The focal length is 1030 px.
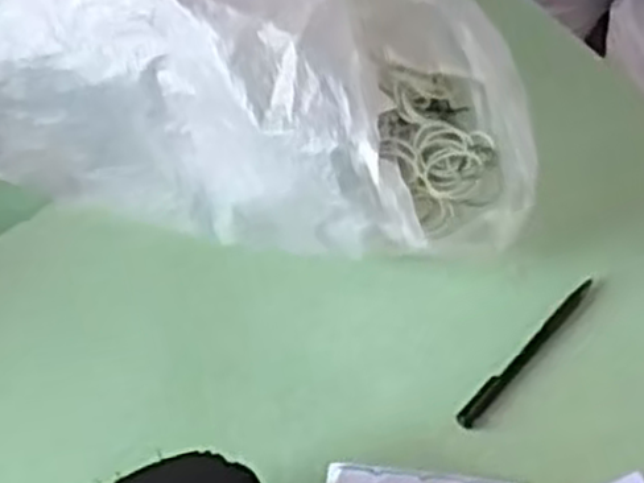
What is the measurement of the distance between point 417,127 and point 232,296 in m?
0.189

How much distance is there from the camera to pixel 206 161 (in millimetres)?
676

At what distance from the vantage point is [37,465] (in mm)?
627

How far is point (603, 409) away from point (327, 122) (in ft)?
0.867

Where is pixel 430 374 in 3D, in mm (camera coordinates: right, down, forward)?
(73, 89, 688)

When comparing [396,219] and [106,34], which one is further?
[106,34]

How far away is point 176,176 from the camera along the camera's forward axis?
69.3 centimetres

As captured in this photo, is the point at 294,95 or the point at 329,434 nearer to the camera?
the point at 294,95

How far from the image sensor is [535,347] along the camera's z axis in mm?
694

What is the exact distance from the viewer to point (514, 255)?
72.7 centimetres

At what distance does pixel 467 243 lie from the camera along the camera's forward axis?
69.0cm

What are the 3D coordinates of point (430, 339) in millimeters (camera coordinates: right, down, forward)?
(75, 67, 704)

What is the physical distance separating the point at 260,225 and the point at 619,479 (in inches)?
10.90

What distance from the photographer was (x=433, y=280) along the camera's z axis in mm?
728

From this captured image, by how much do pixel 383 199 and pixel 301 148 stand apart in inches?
2.17

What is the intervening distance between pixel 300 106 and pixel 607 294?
0.263m

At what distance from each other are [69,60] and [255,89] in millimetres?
150

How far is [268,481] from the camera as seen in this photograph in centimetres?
63.2

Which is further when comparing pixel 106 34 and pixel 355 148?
pixel 106 34

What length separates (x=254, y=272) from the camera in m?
0.730

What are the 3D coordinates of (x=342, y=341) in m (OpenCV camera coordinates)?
(0.014, 0.068, 0.704)
